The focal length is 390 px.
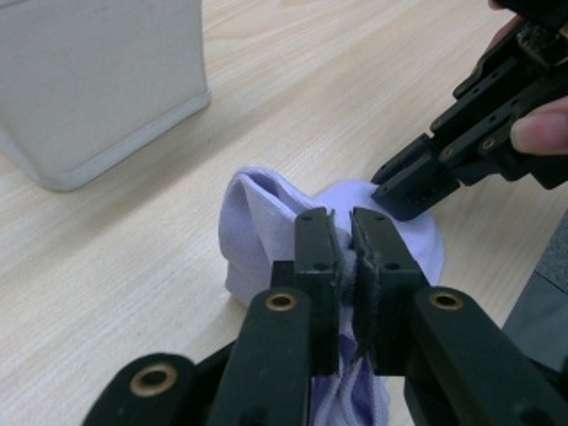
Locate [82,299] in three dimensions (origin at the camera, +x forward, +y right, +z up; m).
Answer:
(0.175, -0.089, -0.038)

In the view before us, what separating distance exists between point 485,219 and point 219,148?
0.545 feet

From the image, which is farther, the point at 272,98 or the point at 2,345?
the point at 272,98

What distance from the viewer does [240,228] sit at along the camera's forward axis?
0.114 meters

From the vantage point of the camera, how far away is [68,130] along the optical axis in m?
0.174

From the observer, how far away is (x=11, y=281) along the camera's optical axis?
0.175 metres

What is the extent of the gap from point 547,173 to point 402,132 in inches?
4.27

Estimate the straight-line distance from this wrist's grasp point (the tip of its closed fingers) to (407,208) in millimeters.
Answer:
89

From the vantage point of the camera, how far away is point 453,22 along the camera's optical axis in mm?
330

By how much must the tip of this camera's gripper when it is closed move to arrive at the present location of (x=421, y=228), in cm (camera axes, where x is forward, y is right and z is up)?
(8.5, 5.5, 0.0)

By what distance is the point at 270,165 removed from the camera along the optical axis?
22.5cm

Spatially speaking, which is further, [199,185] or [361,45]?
[361,45]

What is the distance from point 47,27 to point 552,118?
0.571ft

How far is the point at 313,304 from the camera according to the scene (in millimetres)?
75

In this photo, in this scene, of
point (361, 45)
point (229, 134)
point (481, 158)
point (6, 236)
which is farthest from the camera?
point (361, 45)

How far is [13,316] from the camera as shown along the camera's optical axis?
168 mm

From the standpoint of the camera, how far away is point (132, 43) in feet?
0.549

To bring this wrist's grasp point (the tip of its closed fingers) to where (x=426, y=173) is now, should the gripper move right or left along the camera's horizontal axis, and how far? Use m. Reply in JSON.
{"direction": "right", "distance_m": 0.050}

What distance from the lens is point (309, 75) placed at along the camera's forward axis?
0.880 feet

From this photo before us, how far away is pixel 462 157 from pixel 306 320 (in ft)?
0.429

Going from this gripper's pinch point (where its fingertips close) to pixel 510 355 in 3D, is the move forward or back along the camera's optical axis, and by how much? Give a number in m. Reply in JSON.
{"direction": "back", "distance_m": 0.060}

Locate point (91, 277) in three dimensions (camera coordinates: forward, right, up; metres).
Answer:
(0.180, -0.087, -0.029)

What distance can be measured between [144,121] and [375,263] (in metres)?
0.167

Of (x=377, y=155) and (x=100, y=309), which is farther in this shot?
(x=377, y=155)

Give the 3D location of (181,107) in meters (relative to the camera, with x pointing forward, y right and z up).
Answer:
(0.221, -0.057, 0.059)

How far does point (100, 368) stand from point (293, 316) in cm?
13.3

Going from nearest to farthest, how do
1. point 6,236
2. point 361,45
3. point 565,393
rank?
point 565,393 < point 6,236 < point 361,45
